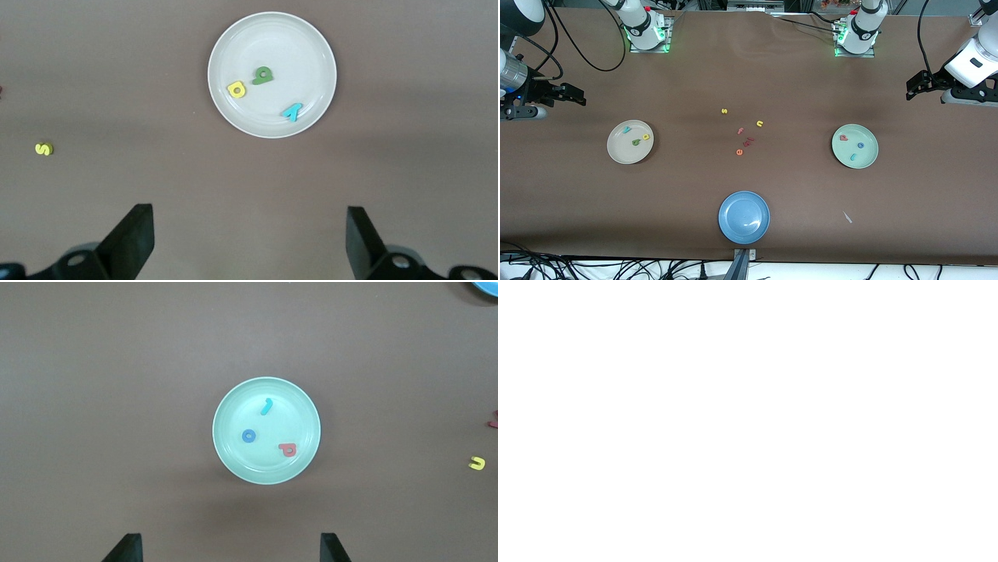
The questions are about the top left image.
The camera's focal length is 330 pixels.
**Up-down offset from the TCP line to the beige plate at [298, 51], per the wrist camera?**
up 8.5 cm

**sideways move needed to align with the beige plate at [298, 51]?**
right 5.1 cm

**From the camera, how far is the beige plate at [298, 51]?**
51.4 cm

